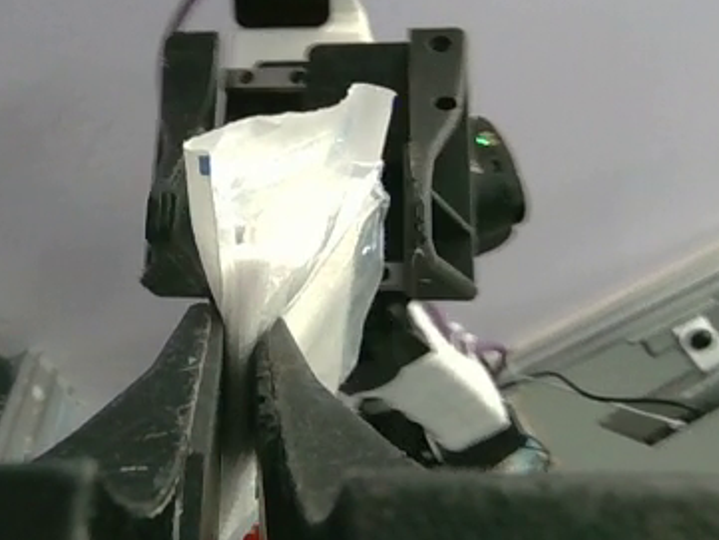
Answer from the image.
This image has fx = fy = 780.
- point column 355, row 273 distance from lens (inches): 6.4
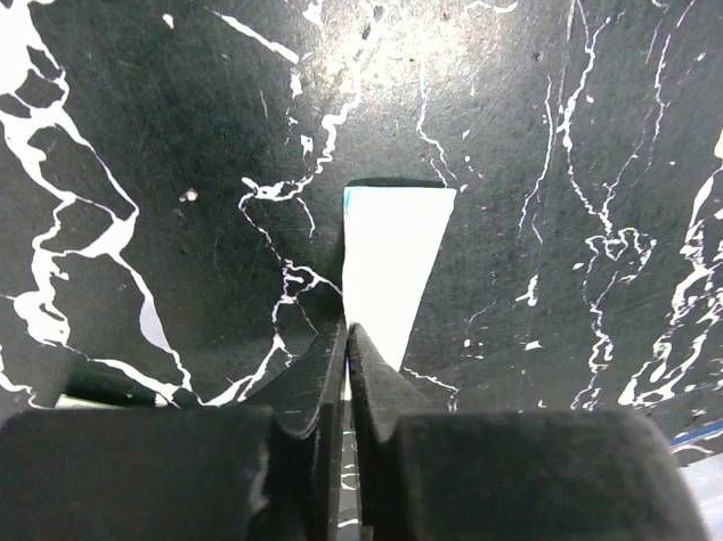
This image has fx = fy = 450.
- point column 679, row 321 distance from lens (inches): 8.3
